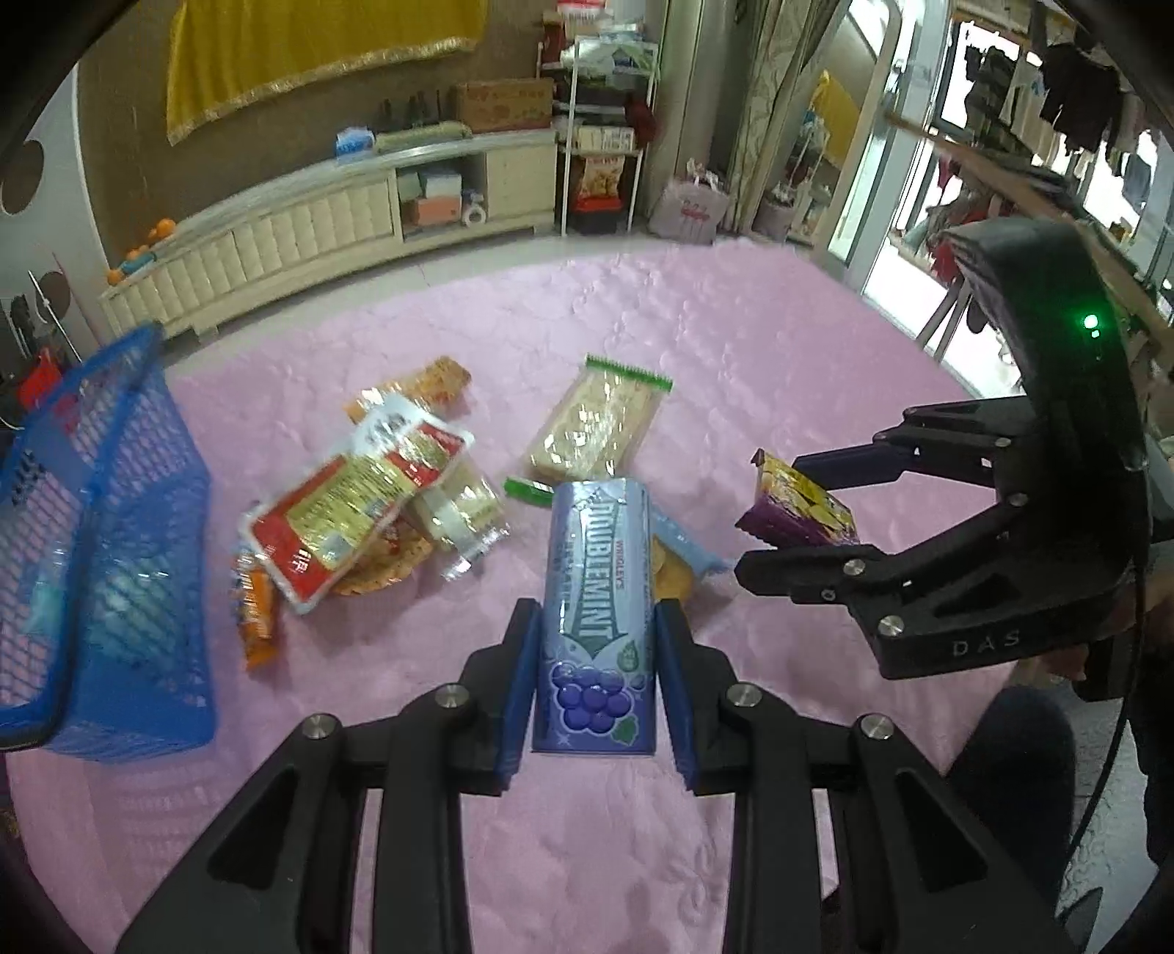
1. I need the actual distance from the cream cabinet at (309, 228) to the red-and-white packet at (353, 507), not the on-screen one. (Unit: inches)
roughly 53.2 in
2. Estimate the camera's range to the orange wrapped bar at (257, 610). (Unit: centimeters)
roughly 17.8 cm
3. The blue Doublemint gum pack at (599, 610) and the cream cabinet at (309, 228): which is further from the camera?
the cream cabinet
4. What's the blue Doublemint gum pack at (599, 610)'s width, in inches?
roughly 1.1 in
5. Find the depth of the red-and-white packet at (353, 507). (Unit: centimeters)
roughly 21.9 cm
